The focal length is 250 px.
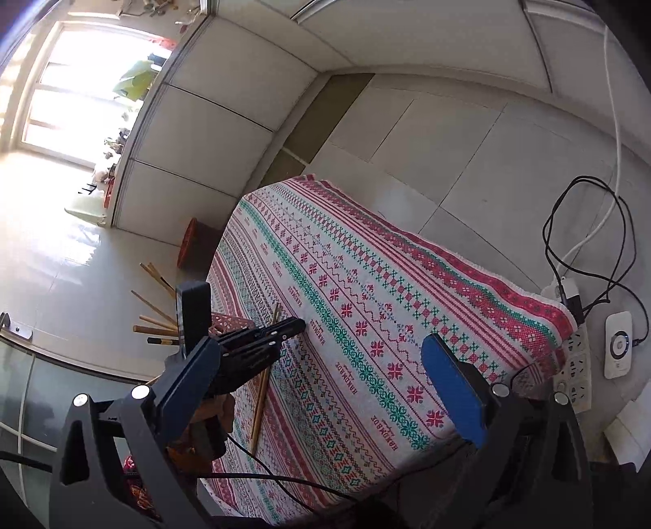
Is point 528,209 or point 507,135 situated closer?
point 528,209

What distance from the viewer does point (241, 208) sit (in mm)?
604

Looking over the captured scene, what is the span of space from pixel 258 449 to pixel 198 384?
35.6 cm

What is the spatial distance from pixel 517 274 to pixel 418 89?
62.7 cm

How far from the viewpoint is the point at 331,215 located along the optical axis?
1.081 ft

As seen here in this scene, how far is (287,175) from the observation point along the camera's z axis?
42.44 inches

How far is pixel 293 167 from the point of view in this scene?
106.1 cm

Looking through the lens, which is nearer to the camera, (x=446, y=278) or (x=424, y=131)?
(x=446, y=278)

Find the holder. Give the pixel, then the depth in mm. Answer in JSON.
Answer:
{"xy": [228, 322], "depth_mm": 390}

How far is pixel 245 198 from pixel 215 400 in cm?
50.9

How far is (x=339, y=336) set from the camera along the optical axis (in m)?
0.266

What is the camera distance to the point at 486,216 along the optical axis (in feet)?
1.314

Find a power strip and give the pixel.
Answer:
(574, 366)

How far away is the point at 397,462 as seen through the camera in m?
0.169

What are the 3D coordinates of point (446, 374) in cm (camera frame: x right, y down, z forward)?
(4.9, 4.1, 8.3)

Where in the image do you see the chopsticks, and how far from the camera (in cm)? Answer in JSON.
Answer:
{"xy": [265, 387], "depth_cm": 34.6}

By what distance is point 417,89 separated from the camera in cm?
59.3

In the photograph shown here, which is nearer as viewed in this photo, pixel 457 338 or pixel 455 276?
pixel 457 338

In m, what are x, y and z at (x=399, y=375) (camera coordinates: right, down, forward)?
(0.068, 0.093, 0.197)

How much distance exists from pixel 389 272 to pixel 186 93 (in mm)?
1215
